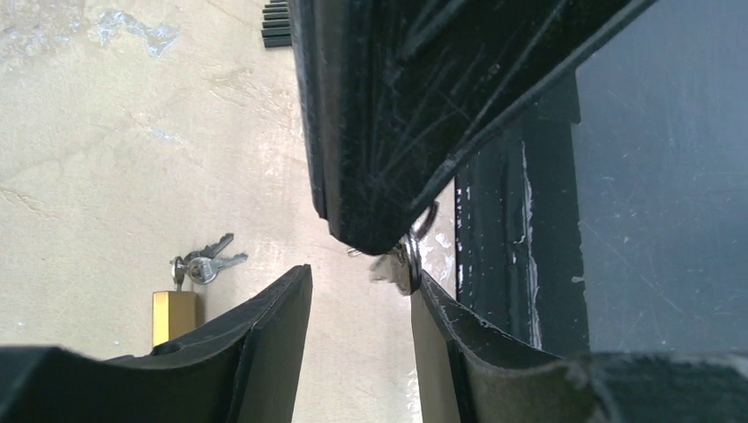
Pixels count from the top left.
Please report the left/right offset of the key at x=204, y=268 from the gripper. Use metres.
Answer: 0.116 m left.
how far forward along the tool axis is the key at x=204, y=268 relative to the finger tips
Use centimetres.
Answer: About 6.9 cm, forward only.
